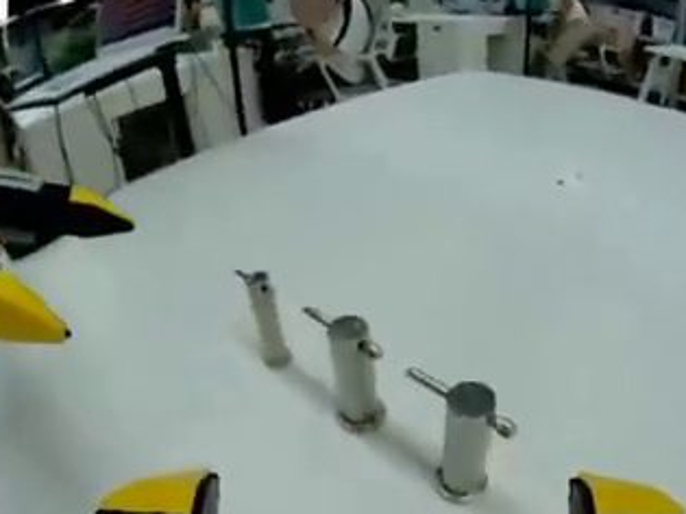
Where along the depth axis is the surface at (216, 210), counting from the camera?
Its depth is about 49.1 cm.
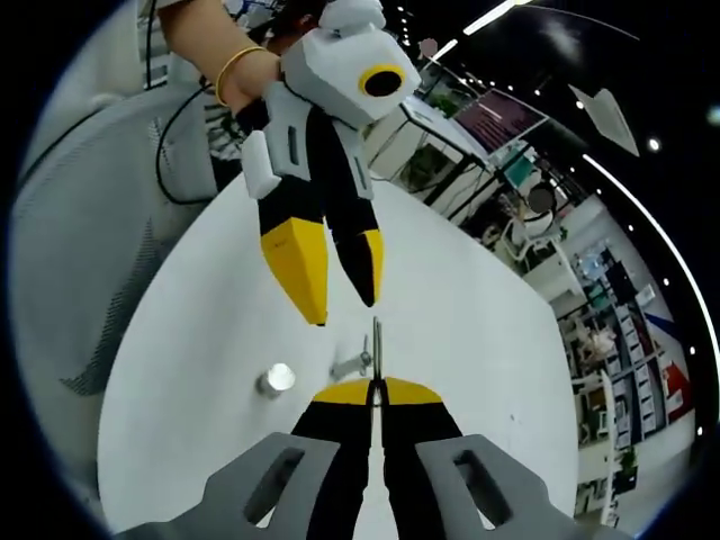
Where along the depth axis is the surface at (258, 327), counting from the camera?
Its depth is about 21.4 cm.
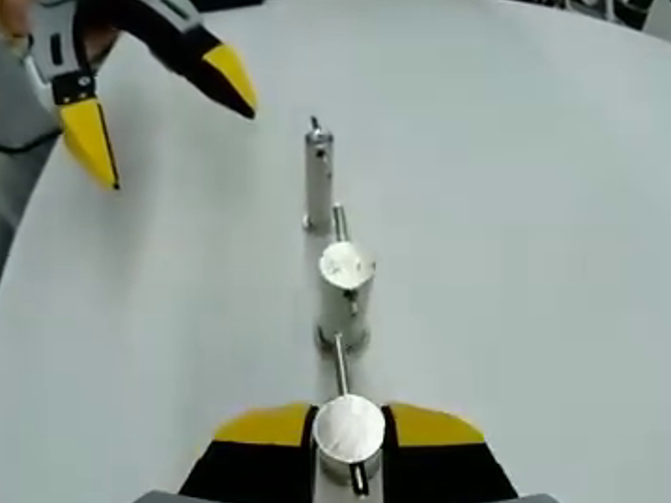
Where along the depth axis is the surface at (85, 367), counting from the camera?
Its depth is about 16.9 cm.
